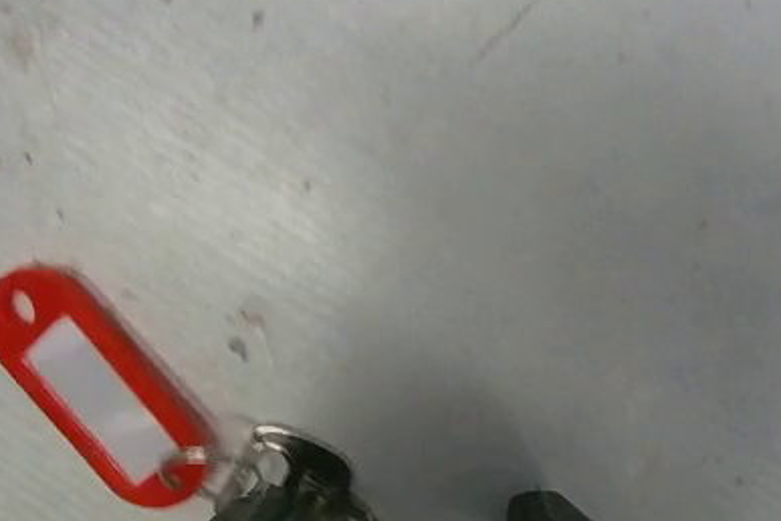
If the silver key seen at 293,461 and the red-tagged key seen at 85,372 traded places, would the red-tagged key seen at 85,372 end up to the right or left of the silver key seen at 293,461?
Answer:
right
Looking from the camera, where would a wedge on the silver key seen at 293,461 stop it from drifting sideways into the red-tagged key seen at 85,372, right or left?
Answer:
left
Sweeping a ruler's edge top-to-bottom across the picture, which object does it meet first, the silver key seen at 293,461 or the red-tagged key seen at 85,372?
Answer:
the red-tagged key
